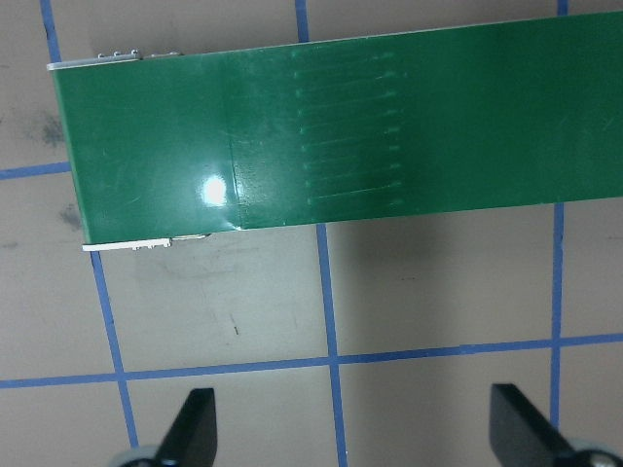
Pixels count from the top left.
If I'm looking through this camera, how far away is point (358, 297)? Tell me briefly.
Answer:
Estimated at 481 millimetres.
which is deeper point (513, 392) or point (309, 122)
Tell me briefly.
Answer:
My answer is point (309, 122).
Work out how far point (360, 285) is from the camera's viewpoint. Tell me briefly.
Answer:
It's 478 millimetres away.
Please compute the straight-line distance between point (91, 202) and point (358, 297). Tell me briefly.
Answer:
Just about 275 millimetres.
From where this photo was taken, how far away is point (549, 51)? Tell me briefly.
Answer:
Point (549, 51) sits about 364 millimetres away.
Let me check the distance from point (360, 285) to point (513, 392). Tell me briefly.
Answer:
I get 342 millimetres.
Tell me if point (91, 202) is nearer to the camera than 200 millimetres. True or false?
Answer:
false
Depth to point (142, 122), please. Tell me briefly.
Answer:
Roughly 382 millimetres from the viewpoint.
